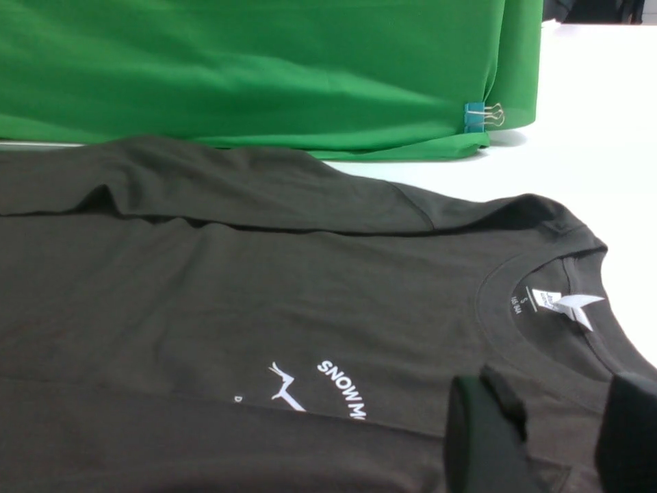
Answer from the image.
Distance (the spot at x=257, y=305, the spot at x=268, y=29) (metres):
0.334
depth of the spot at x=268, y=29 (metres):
0.644
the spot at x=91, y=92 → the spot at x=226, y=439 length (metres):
0.480
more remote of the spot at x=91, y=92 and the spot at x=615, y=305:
spot at x=91, y=92
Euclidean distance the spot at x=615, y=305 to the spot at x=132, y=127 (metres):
0.522
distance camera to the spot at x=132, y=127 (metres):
0.696
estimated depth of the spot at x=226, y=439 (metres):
0.333
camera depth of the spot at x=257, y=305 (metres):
0.442
